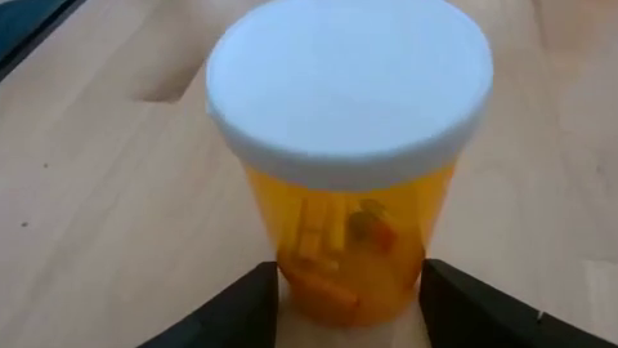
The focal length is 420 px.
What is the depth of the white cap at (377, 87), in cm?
5.8
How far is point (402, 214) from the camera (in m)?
0.063
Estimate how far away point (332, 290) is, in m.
0.083
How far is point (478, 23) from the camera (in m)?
0.169
